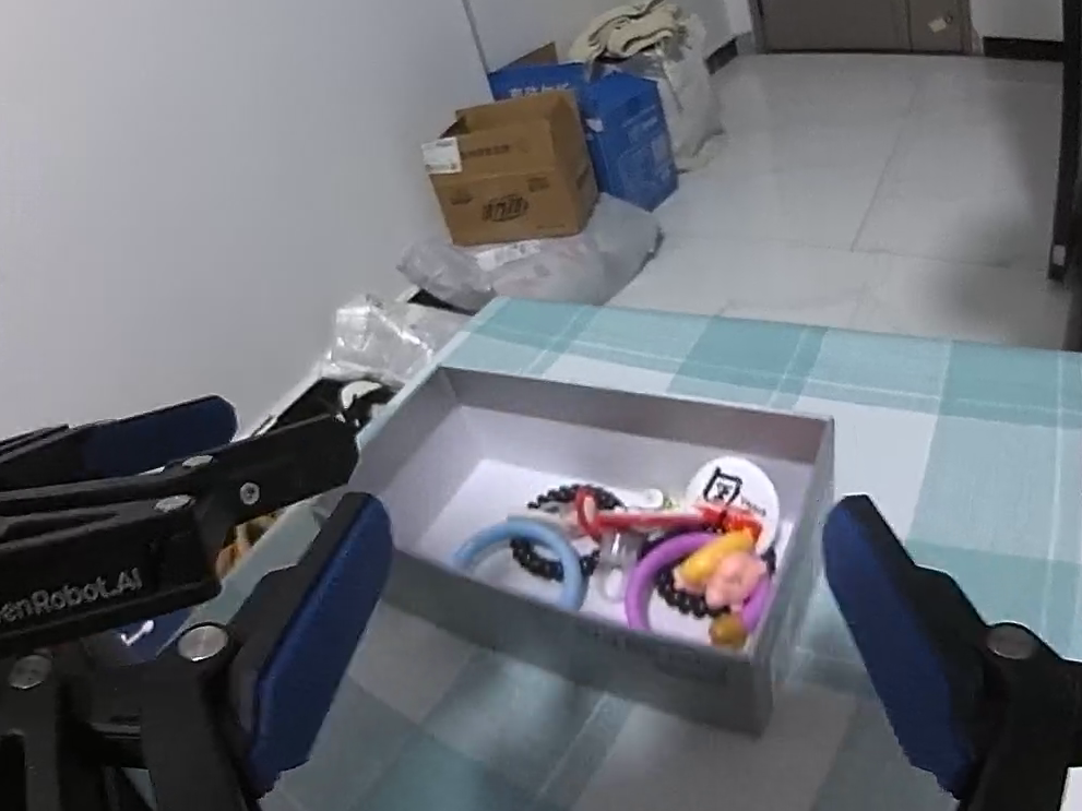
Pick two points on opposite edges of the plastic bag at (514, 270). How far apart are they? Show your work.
Actual span ~ 44.7 cm
Edges: (429, 292), (660, 235)
Apparent span = sqrt((660 - 429)**2 + (292 - 235)**2) = 238 px
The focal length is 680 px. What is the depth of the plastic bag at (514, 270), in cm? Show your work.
Depth = focal length * actual span / apparent span = 680 * 44.7 / 238 = 127.7 cm
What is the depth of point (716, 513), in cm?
25.2
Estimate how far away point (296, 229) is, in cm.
104.0
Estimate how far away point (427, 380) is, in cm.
29.7
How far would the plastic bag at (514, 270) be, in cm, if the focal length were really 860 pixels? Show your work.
Depth = focal length * actual span / apparent span = 860 * 44.7 / 238 = 161.5 cm
